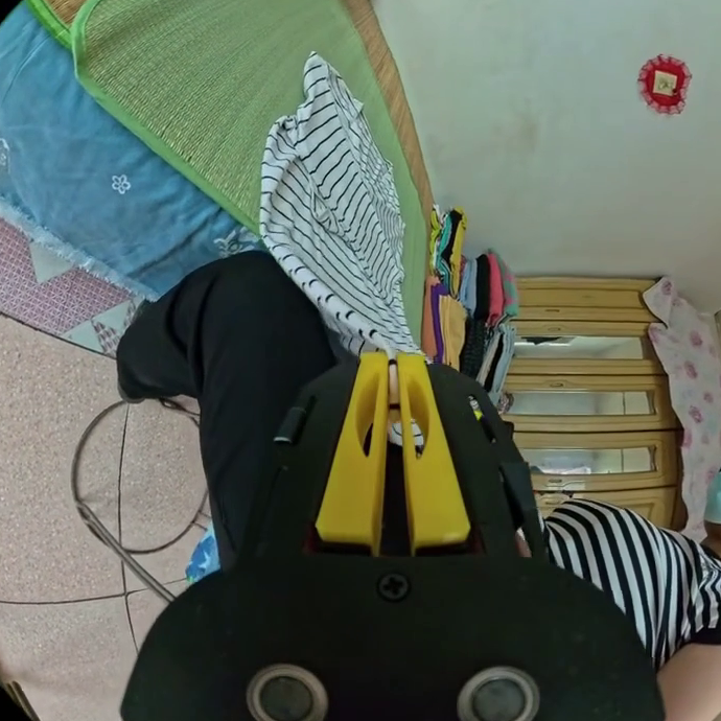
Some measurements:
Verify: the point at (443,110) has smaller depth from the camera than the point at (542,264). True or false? True.
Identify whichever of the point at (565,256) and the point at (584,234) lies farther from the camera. The point at (565,256) is the more distant one.
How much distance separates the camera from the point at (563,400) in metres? 1.79m.
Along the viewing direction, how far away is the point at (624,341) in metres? Close to 1.65m.
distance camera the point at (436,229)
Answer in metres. About 1.49m from the camera.
